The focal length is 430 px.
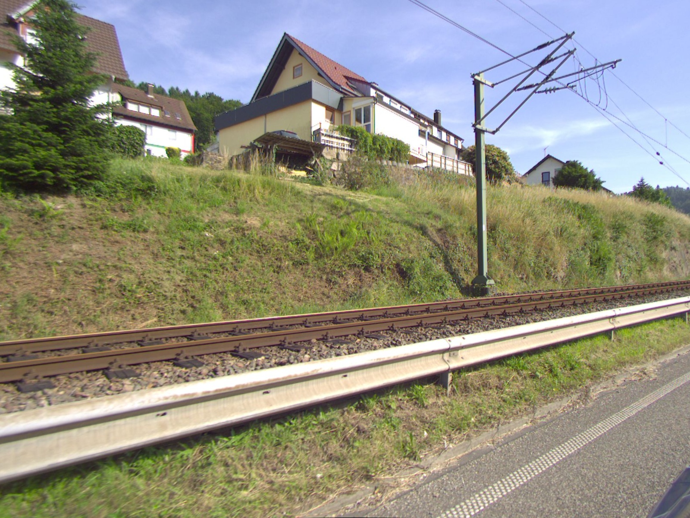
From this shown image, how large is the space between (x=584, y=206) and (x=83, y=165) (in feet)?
78.3

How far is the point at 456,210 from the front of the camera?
17995 mm

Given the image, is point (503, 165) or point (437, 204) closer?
point (437, 204)

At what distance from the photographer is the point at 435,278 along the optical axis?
13.9 meters

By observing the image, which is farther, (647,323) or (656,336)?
(647,323)

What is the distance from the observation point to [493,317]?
771 cm

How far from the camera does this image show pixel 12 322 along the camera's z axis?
26.6 feet

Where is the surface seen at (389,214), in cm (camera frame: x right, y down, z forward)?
(172, -165, 1637)

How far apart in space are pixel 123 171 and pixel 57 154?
2183 mm

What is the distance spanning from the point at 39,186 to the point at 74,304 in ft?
15.6

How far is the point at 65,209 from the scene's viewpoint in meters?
11.4

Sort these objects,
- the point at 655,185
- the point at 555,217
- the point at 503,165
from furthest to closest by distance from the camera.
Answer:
the point at 655,185 > the point at 503,165 > the point at 555,217

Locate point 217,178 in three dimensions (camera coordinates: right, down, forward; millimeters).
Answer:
(-4429, -2718, 15065)

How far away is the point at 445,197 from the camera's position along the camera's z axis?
19.1 m

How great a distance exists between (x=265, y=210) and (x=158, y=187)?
132 inches

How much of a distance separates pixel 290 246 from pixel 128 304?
16.4ft

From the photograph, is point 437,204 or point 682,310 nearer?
point 682,310

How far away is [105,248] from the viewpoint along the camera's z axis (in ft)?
34.6

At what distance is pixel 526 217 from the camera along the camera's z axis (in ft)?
61.8

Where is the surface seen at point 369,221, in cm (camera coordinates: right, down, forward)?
(87, -128, 1515)

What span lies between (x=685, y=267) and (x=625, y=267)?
12827 millimetres

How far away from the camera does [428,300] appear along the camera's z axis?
10.9m

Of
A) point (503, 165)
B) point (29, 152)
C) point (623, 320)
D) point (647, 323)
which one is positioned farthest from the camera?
point (503, 165)
